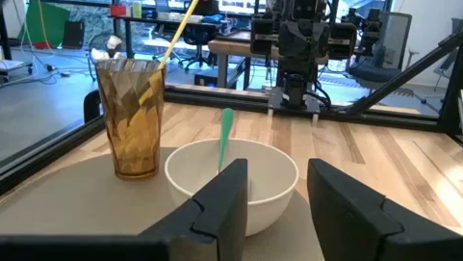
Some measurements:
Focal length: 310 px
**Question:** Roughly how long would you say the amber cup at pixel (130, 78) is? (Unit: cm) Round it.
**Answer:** 17

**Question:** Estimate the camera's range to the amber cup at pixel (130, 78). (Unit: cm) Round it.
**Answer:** 39

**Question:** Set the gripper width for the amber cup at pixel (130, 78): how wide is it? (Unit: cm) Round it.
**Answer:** 7

